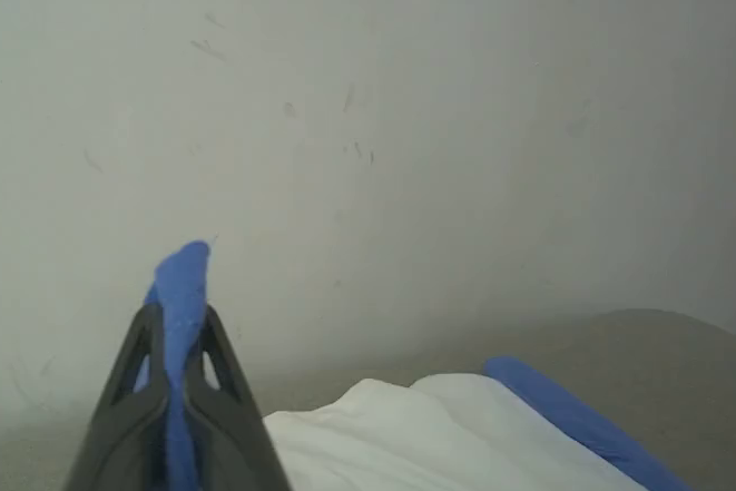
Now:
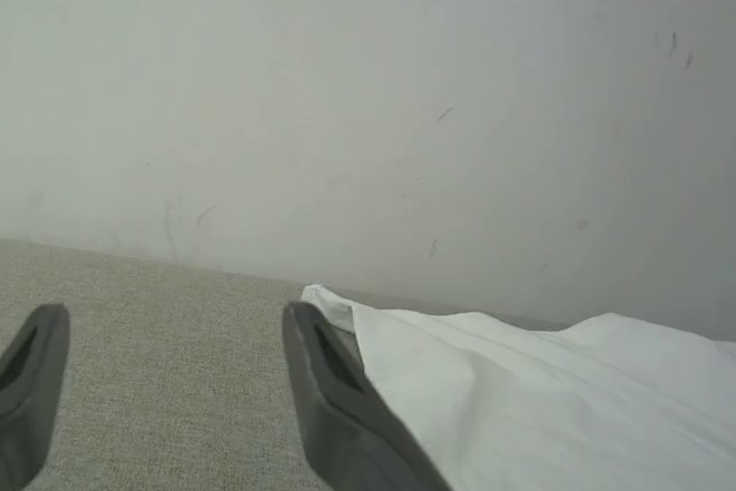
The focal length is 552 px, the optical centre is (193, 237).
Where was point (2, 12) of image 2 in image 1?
out of view
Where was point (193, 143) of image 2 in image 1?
[20, 324]
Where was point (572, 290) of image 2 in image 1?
[350, 328]
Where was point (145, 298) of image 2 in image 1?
out of view
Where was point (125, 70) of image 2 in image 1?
out of view
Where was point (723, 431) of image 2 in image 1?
[441, 469]
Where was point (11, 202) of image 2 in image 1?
out of view
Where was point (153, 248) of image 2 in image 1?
[13, 413]
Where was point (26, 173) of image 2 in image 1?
out of view
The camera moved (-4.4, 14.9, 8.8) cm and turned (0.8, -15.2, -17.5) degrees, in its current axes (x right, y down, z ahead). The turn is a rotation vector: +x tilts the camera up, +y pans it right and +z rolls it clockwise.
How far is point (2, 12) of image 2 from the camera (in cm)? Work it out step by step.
Match in image 1: out of view, so can't triangulate
Depth by eye ≈ 47.0 cm
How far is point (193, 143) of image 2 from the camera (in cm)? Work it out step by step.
Match in image 1: (20, 324)
Lens distortion: small
With the camera's turn undone = (20, 324) rotated by (-0.8, 15.2, 17.5) degrees = (151, 295)
Disparity in y = 295 - 143 = 152 px
Pixels from centre = 295 - 237 = 58 px
Depth = (focal length * move down - pixels from centre * move ahead) / disparity = (552 * 14.9 - 58 * 8.8) / 152 = (8224.8 - 510.4) / 152 = 7714.4 / 152 = 50.8 cm
